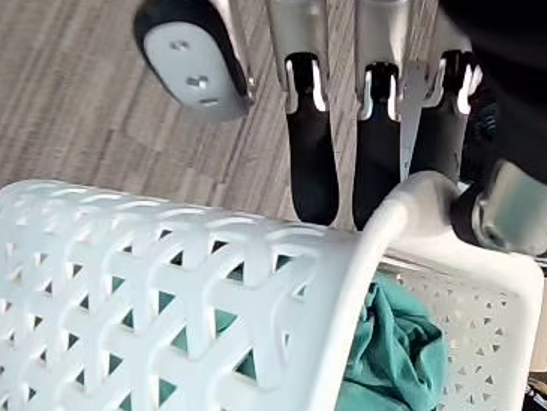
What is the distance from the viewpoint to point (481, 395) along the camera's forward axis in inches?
10.30

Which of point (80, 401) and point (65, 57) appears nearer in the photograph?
point (80, 401)

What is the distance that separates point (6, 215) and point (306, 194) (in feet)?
0.338

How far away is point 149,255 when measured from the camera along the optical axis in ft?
0.412

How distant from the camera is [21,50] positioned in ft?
2.375

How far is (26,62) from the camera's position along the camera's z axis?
0.733 meters

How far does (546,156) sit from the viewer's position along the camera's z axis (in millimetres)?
60

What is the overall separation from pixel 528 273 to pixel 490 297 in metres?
0.032

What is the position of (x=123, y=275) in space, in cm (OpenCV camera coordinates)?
(-3.8, 1.8, 12.7)

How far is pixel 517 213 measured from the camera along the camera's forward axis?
0.250 feet

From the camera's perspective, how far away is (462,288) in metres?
0.263

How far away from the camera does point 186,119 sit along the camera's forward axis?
97.7 cm

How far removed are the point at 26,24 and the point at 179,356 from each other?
761 mm

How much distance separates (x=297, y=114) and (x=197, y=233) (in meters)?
0.050

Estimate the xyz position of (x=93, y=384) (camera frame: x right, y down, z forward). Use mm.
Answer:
(-43, 44, 122)

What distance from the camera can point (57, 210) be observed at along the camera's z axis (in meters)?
0.154

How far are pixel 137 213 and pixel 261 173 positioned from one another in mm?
1068

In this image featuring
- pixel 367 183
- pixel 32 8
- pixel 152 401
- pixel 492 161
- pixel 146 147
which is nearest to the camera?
pixel 492 161

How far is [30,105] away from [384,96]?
2.429ft

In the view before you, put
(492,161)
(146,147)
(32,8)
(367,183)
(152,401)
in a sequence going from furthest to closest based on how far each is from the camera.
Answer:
1. (146,147)
2. (32,8)
3. (367,183)
4. (152,401)
5. (492,161)

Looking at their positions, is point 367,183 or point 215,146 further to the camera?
point 215,146

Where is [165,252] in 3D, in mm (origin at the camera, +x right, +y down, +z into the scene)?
(-27, 12, 123)
